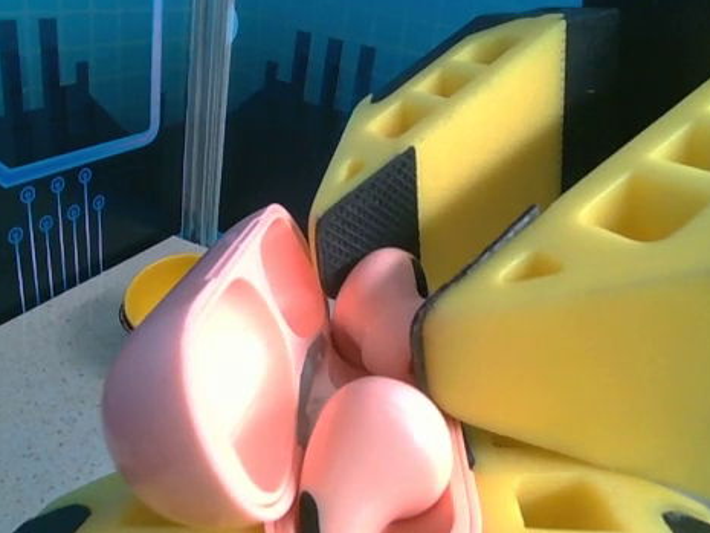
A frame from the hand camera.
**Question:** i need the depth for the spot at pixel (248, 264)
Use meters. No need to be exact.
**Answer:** 0.07

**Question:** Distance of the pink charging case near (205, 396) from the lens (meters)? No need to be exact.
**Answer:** 0.05

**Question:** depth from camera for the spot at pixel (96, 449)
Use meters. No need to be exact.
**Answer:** 0.50

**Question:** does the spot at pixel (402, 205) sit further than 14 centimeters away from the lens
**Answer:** no

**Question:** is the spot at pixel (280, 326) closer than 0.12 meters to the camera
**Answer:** yes

